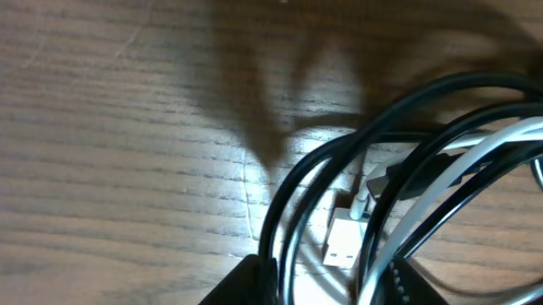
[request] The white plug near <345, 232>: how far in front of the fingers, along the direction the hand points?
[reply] Roughly 2.9 centimeters ahead of the tips.
